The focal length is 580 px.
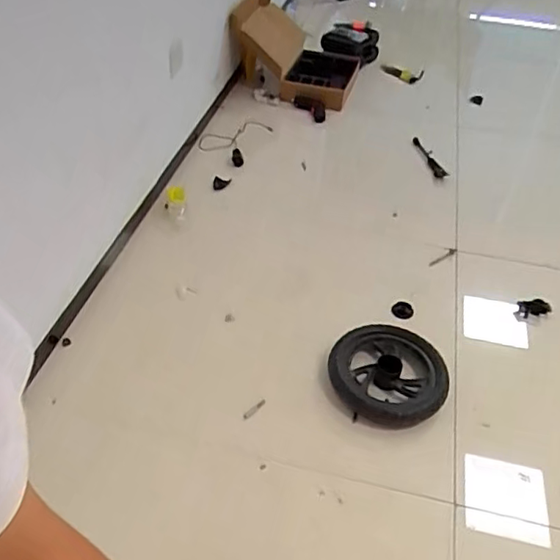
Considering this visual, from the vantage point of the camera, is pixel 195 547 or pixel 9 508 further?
pixel 195 547

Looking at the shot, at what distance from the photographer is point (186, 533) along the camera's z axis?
3.600ft

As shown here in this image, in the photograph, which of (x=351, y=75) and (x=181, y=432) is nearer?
(x=181, y=432)

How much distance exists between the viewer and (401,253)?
5.757 ft

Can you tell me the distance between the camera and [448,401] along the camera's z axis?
1229mm

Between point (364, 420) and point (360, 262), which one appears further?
point (360, 262)

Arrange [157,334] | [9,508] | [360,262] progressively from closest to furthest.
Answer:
[9,508] → [157,334] → [360,262]

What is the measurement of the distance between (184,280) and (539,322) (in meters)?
0.946

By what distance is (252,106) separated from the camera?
2.334 meters

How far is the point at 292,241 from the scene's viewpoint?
1769mm

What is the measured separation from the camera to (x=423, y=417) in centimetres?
122.5

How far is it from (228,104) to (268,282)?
114.3 cm

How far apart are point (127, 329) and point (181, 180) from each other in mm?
712

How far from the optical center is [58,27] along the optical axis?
1.256m

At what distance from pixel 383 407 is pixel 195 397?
41.2cm

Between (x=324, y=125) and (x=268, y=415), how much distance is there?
129.6 cm

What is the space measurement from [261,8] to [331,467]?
1846 millimetres

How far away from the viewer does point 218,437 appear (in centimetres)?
121.3

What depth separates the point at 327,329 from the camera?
1.434 meters

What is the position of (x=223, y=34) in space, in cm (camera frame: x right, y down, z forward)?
(-21.1, -91.4, 215.5)

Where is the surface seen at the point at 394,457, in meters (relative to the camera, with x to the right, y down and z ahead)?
(0.233, 0.362, 1.170)

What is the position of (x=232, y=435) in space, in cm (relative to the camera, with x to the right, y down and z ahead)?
(-10.1, 32.8, 121.0)

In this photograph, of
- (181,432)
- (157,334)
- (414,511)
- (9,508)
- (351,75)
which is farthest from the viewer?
(351,75)
